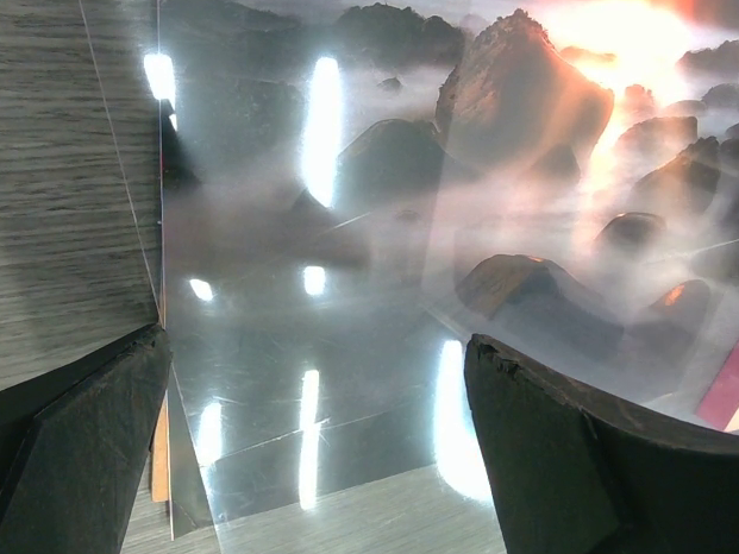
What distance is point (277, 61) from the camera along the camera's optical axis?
0.130 metres

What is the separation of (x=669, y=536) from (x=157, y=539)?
177 mm

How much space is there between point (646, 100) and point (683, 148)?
0.038 metres

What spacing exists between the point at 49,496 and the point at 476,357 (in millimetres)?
100

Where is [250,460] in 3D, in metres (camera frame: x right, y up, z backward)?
(-0.044, -0.068, -0.187)

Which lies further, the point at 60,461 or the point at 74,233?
the point at 74,233

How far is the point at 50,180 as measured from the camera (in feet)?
0.384

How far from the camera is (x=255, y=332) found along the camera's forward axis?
163 millimetres

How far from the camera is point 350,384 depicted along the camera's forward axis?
0.193 metres

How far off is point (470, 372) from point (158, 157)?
0.329 feet

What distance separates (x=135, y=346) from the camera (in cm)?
12.2

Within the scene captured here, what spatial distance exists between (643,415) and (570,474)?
0.054 ft

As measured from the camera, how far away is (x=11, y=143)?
11.0 centimetres

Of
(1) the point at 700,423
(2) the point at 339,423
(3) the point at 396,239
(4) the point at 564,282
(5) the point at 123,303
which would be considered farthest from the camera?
(1) the point at 700,423

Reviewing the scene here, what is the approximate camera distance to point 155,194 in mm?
131

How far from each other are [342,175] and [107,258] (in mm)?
70

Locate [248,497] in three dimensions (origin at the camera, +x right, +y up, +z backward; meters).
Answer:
(-0.047, -0.085, -0.195)

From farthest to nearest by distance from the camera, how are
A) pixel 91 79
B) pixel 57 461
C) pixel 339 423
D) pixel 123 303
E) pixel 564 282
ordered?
pixel 564 282, pixel 339 423, pixel 123 303, pixel 91 79, pixel 57 461

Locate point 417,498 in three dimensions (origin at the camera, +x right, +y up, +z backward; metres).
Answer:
(0.023, -0.108, -0.251)

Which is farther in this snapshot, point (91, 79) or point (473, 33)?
point (473, 33)

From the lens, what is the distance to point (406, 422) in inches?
8.65

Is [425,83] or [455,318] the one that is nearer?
[425,83]

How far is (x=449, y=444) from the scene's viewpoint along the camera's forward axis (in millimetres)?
242
